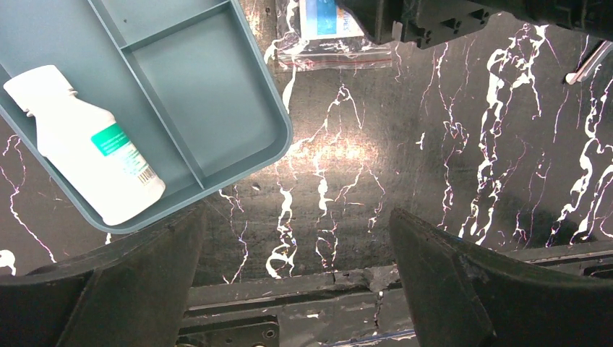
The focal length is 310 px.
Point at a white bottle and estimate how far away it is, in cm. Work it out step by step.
Position in the image: (86, 146)
Edge pixels: (53, 163), (114, 117)
Size in pixels = sqrt((114 - 53)**2 + (163 - 117)**2) = 76 px
Real size ~ 4.4 cm
Distance from the camera = focal length * real size / size in pixels = 310 * 4.4 / 76 = 17.9 cm
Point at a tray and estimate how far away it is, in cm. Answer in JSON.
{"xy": [158, 59], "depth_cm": 21.5}
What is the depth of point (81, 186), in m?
0.191
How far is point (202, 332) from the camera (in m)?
0.296
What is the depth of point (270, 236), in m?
0.281
